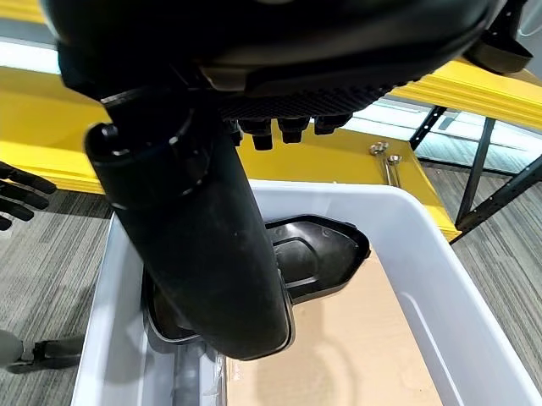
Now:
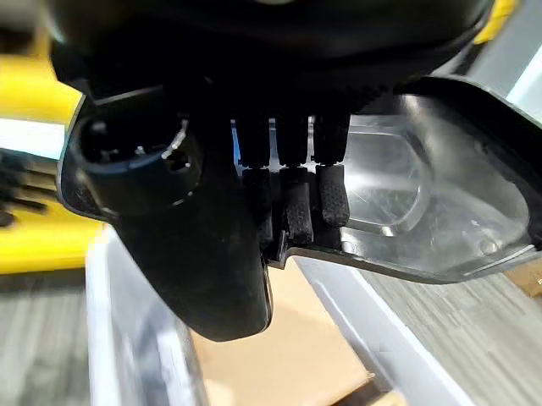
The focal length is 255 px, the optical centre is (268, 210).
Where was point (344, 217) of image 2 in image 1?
moved
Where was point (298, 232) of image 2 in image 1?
moved
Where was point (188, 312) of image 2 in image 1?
on the gripper
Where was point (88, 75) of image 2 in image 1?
on the gripper
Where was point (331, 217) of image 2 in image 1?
moved
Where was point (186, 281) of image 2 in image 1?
on the gripper
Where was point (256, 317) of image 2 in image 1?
on the gripper
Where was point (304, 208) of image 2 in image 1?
moved
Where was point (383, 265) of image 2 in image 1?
moved
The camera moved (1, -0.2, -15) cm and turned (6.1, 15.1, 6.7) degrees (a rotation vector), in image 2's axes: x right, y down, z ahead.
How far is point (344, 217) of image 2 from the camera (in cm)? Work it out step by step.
In image 1: it moved, so can't triangulate
Depth by eye ≈ 10.0 cm
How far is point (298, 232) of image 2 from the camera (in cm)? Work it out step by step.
In image 1: it moved, so can't triangulate
Depth by eye ≈ 9.8 cm
